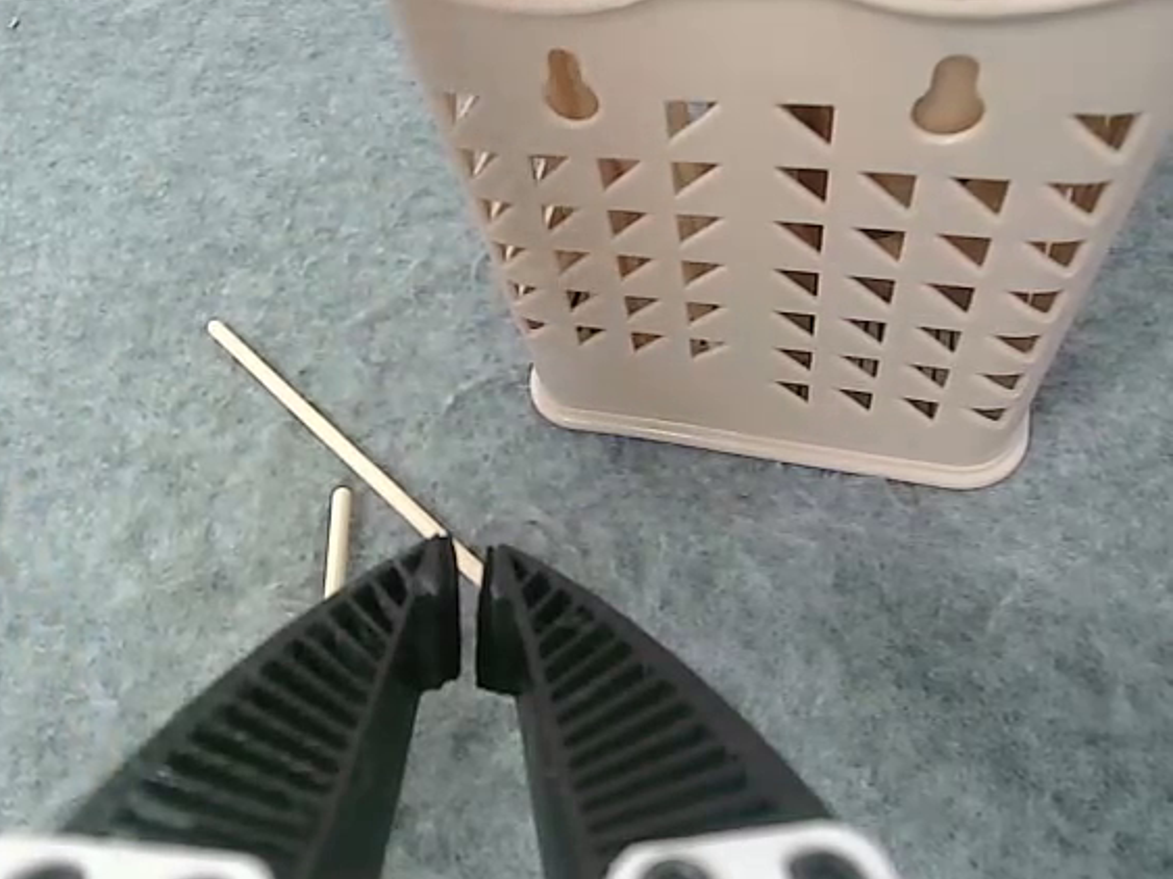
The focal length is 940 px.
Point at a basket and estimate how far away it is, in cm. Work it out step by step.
Pixel: (771, 255)
Edge pixels: (458, 168), (1115, 232)
Apparent span = √((1115 - 458)² + (232 - 168)²) = 660 px
True span ≈ 13.3 cm
Distance = focal length × true span / apparent span = 940 × 13.3 / 660 = 18.9 cm
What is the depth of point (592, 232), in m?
0.217
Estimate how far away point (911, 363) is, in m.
0.224
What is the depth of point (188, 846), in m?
0.078
